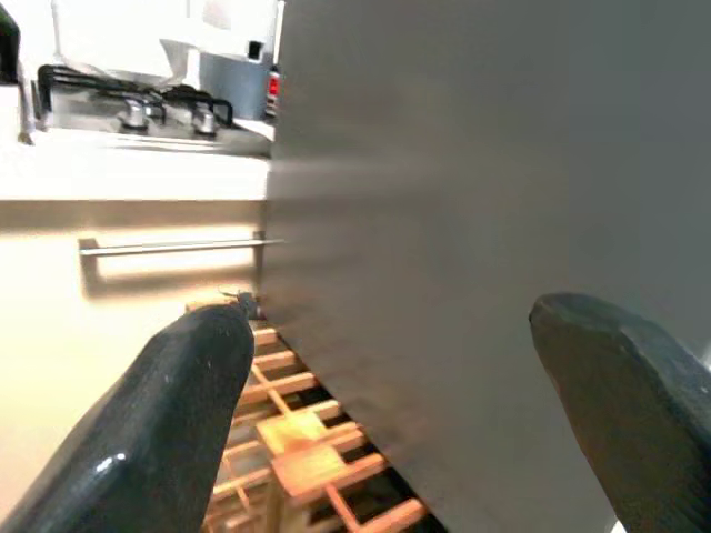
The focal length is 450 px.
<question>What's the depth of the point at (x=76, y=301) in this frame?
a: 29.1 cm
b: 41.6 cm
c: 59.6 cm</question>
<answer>b</answer>
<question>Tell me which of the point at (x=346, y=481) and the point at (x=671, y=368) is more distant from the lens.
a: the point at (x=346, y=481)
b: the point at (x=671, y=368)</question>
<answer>a</answer>
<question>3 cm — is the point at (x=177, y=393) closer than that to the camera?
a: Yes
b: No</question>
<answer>b</answer>
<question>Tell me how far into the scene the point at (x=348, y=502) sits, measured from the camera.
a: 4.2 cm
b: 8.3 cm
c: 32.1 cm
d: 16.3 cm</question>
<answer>c</answer>
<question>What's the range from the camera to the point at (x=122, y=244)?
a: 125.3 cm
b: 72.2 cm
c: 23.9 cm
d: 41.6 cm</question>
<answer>d</answer>
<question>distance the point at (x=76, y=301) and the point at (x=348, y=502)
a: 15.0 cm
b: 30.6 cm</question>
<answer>b</answer>
